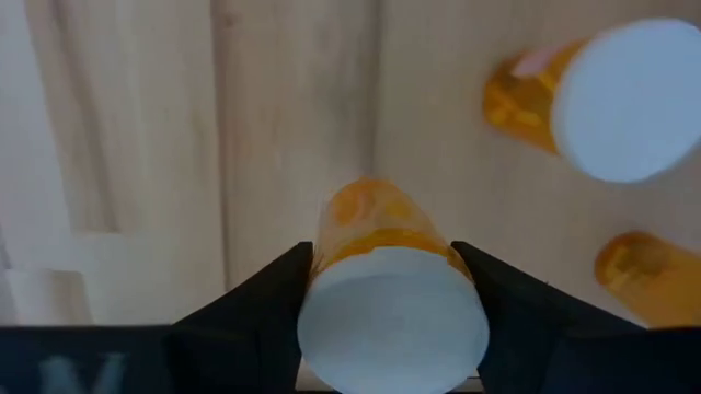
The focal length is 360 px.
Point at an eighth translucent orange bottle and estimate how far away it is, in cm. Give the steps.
Pixel: (382, 296)
Opposite edges: (308, 285), (474, 285)
Span in pixels = 474 - 308 = 166 px
Real span: about 3.7 cm
Distance from the camera = focal length * real span / span in pixels = 360 * 3.7 / 166 = 8.0 cm
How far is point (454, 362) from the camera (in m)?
0.08
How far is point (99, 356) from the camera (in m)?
0.03
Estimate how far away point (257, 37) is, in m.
0.19
